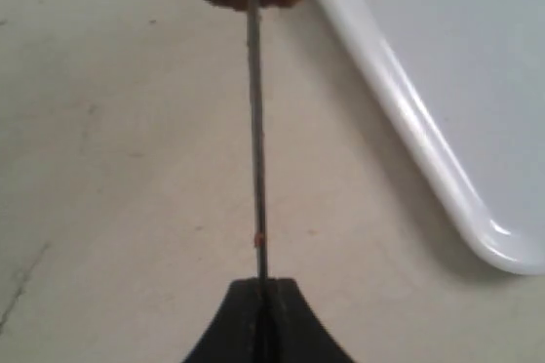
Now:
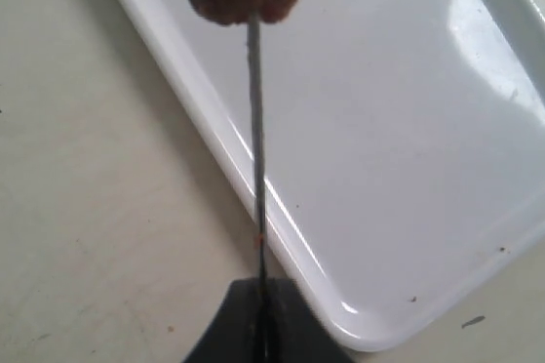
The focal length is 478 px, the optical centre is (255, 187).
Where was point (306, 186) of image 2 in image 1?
[460, 99]
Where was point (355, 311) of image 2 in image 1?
[506, 232]
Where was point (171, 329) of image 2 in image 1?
[311, 232]
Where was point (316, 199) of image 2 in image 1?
[470, 113]
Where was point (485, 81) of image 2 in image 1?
out of view
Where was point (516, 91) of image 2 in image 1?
out of view
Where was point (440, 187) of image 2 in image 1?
out of view
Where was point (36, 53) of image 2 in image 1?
out of view
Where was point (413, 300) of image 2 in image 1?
out of view
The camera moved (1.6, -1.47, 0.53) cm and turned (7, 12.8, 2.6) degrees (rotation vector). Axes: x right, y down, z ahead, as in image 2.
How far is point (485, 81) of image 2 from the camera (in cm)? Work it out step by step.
Same point in image 1: out of view, so can't triangulate
Estimated depth ~ 26.3 cm
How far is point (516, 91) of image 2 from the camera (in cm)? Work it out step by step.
Same point in image 1: out of view, so can't triangulate
Estimated depth ~ 26.5 cm
